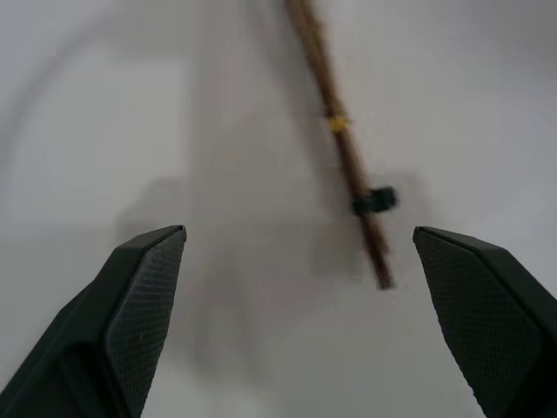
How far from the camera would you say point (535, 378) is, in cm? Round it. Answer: 6 cm
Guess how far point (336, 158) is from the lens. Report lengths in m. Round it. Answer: 0.12 m
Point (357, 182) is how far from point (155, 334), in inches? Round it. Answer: 3 in
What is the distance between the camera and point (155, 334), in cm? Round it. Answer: 8 cm
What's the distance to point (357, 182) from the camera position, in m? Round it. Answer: 0.12 m
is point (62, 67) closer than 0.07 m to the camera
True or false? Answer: False
